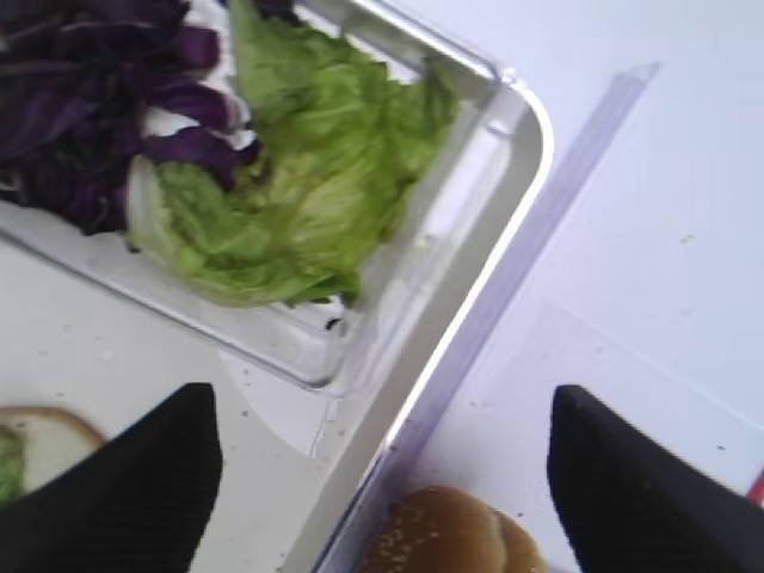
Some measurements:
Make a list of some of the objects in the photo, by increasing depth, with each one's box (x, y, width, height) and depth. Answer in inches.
round sandwich bread: [357, 486, 190, 87]; 8.6 in
purple cabbage: [0, 0, 239, 234]; 8.7 in
green lettuce: [149, 0, 309, 306]; 9.3 in
purple cabbage: [144, 128, 115, 63]; 9.6 in
green lettuce: [0, 426, 24, 81]; 10.0 in
round sandwich bread: [0, 407, 105, 85]; 10.2 in
clear plastic tray: [0, 0, 531, 394]; 10.6 in

